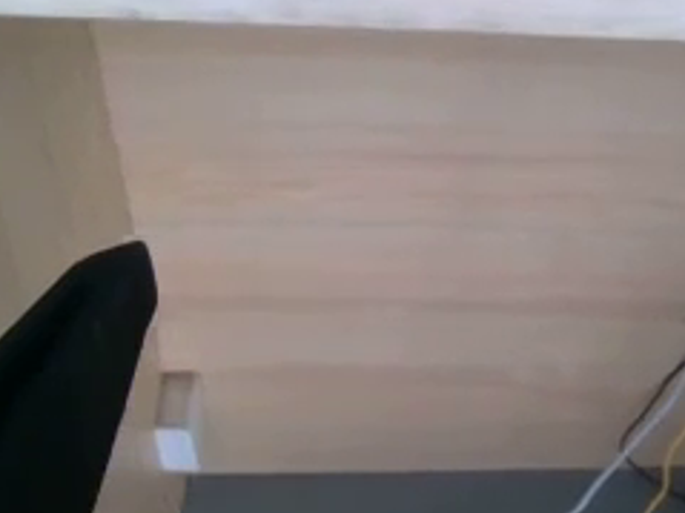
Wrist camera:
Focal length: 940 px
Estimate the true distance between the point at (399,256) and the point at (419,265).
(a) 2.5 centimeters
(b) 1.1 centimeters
(a) 2.5 centimeters
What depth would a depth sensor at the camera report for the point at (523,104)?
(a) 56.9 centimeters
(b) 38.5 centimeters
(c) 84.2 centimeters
(c) 84.2 centimeters
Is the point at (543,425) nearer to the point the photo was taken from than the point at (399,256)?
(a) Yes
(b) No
(b) No
